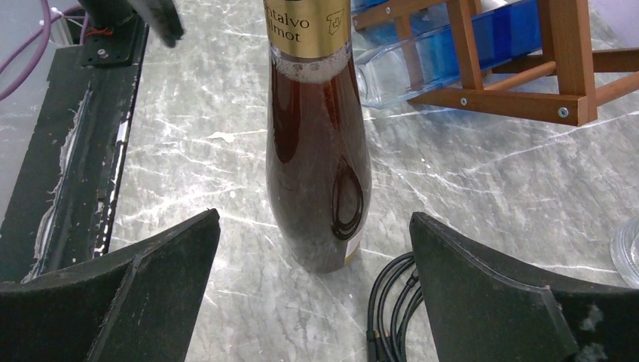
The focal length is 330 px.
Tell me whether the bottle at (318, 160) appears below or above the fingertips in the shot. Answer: above
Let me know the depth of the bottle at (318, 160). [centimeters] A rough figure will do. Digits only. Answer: 16
